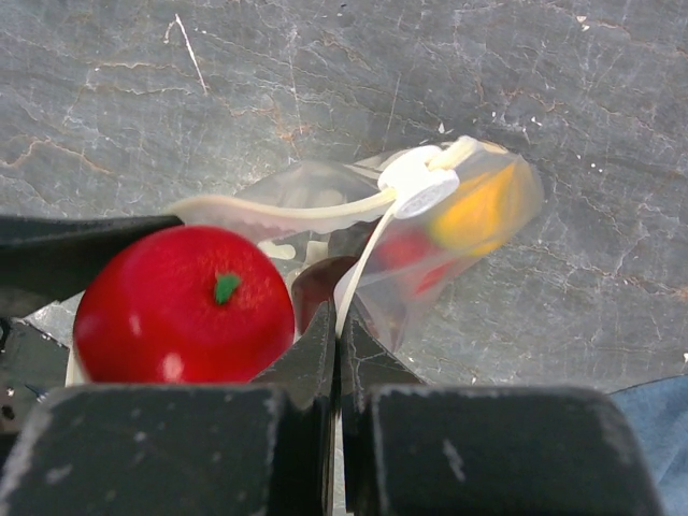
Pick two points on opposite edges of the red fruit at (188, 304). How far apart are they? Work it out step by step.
True span ~ 7.2 cm
Endpoints: (81, 304), (290, 304)
Span in the image = 290 - 81 = 209 px
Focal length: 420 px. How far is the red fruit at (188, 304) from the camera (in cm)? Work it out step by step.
Depth = focal length * true span / span in the image = 420 * 7.2 / 209 = 14.5 cm
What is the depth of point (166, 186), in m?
0.377
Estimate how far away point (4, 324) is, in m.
0.419
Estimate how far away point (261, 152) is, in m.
0.362
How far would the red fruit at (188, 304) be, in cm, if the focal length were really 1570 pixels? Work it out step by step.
Depth = focal length * true span / span in the image = 1570 * 7.2 / 209 = 54.1 cm
